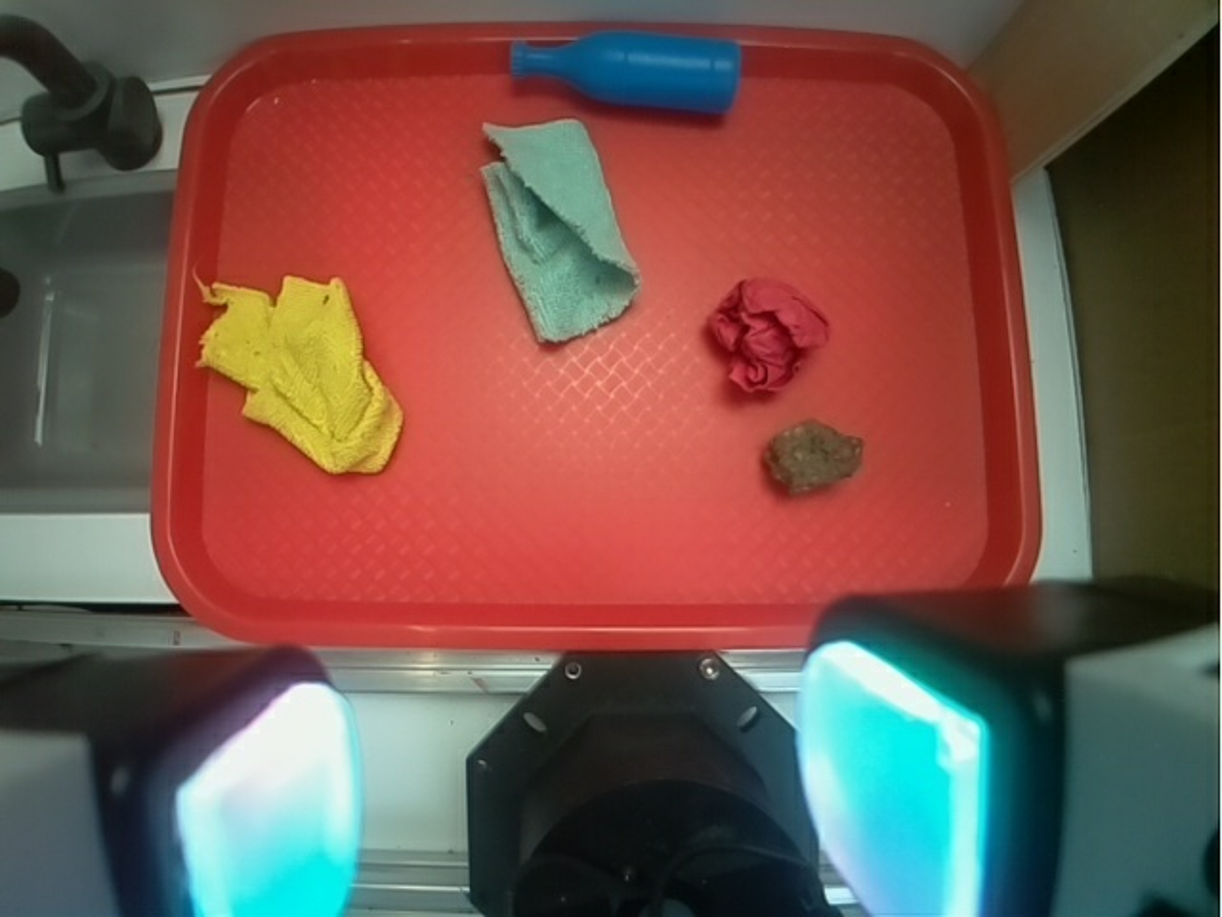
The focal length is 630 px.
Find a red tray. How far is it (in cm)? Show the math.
Pixel: (231, 574)
Endpoints: (163, 336), (1024, 336)
Apparent size = 1024 − 163 = 861 px
Physical size ≈ 40.9 cm
Distance from the camera = focal length × physical size / apparent size = 630 × 40.9 / 861 = 29.9 cm
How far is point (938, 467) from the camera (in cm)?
29.4
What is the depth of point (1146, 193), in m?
0.256
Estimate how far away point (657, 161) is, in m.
0.308
